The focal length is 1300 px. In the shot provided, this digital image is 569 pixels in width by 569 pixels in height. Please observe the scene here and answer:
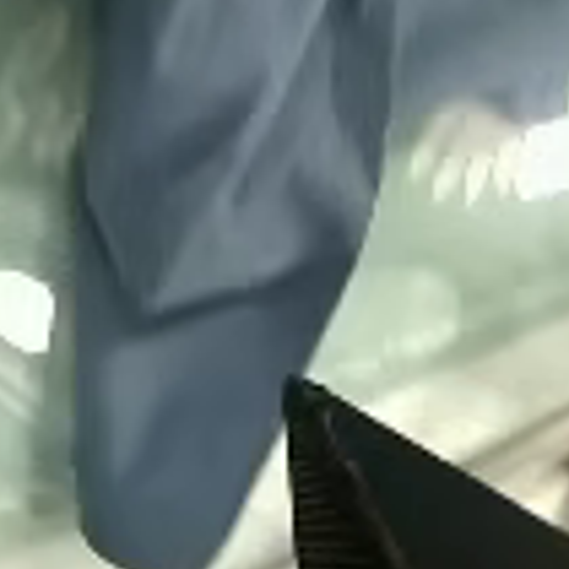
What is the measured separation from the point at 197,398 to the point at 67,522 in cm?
4.9

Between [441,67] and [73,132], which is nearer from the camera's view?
[73,132]

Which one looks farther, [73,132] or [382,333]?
[382,333]

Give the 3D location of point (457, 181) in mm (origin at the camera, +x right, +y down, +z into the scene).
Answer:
(57, -34, 443)

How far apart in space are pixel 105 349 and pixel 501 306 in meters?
0.21

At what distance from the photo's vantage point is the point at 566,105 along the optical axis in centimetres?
47.6

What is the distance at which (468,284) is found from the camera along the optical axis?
474 mm

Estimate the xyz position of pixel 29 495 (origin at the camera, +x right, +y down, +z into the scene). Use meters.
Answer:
(-0.066, 0.056, 0.339)

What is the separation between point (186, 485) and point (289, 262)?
0.226 ft

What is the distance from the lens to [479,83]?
1.385ft

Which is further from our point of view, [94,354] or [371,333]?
[371,333]

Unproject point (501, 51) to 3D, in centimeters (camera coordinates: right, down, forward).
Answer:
(6.7, -7.2, 41.2)

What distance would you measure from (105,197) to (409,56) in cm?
13.6

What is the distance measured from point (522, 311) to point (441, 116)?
11.9 centimetres

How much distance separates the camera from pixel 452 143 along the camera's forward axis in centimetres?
43.3

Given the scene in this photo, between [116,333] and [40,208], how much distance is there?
0.04 metres

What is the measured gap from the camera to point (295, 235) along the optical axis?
13.79 inches

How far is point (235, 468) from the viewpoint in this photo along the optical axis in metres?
0.38

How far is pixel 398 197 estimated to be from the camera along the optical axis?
419mm

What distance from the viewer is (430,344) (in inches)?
18.47

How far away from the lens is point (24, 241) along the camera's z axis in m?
0.30
